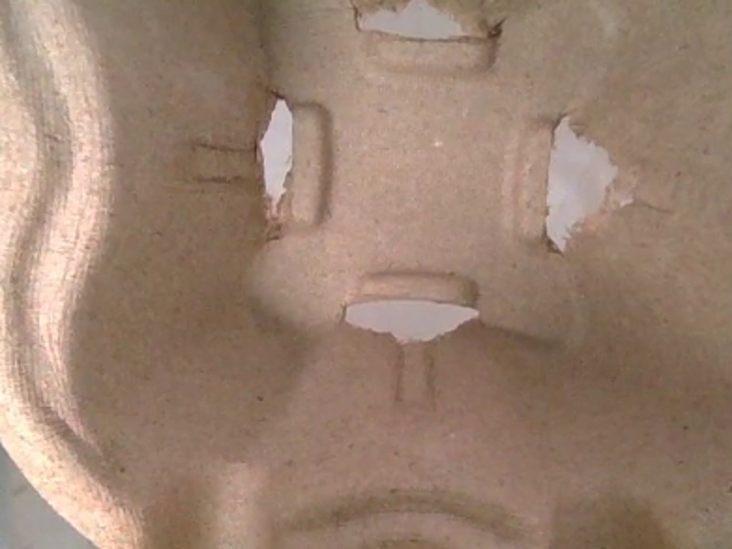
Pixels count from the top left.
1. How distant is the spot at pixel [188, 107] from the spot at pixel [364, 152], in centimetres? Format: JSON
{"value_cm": 2.7}
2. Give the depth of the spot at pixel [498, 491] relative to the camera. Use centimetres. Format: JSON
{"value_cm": 8.7}
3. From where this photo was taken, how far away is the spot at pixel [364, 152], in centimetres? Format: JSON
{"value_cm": 11.4}
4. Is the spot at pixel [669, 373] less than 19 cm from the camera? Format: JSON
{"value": true}
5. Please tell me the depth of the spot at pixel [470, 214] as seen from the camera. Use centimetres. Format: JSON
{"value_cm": 11.5}
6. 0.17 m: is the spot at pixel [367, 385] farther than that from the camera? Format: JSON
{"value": false}
